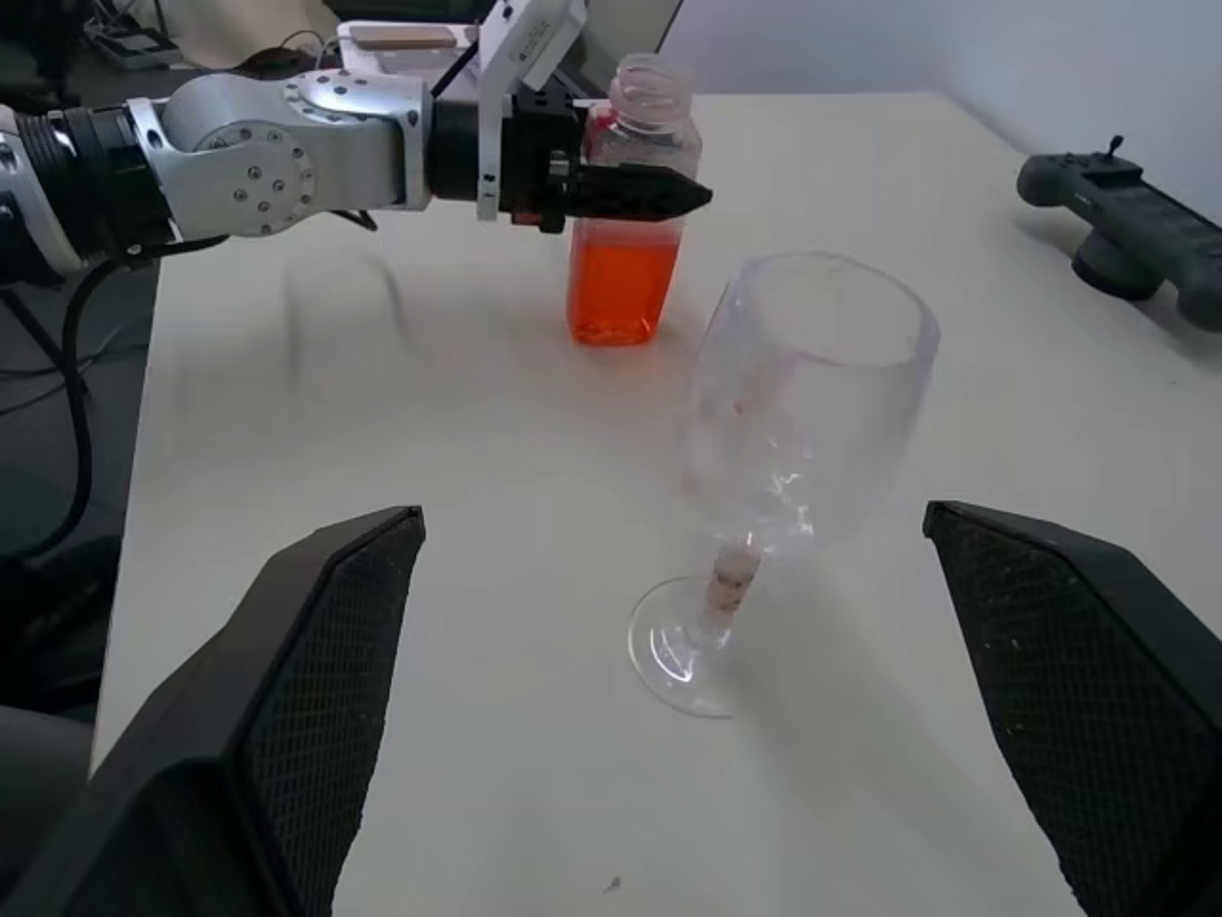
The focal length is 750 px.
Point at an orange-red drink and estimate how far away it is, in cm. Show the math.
Location: (623, 289)
Endpoints: (570, 279), (669, 285)
Span in the image = sqrt((669 - 570)^2 + (285 - 279)^2) = 99 px
True span ≈ 5.8 cm
Distance from the camera = focal length * true span / span in the image = 750 * 5.8 / 99 = 43.9 cm
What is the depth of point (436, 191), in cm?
38.6
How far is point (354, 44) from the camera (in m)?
0.633
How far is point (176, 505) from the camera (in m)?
0.343
